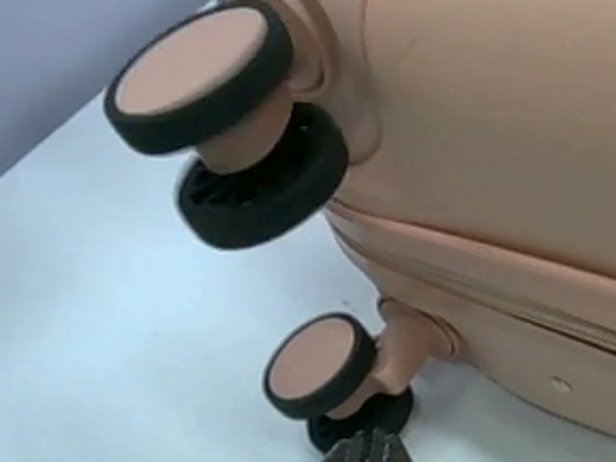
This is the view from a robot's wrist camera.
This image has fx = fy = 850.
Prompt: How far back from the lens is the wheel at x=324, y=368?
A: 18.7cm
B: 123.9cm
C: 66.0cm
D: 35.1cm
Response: D: 35.1cm

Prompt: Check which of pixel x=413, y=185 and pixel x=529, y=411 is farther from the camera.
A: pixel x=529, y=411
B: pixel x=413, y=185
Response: A: pixel x=529, y=411

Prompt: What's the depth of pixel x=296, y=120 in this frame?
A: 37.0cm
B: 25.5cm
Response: B: 25.5cm

